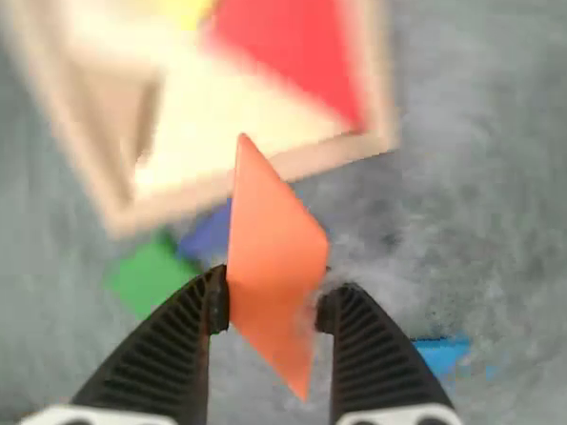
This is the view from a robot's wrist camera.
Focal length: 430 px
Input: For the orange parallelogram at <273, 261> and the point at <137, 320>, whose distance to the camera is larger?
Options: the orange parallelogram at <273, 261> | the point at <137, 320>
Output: the point at <137, 320>
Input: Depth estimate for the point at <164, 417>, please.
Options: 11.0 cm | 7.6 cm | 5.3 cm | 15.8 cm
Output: 7.6 cm
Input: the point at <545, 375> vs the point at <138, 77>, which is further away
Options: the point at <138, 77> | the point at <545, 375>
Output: the point at <545, 375>
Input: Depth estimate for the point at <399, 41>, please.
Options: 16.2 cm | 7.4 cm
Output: 16.2 cm
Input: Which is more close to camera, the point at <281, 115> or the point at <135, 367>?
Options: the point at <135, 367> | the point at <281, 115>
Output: the point at <135, 367>
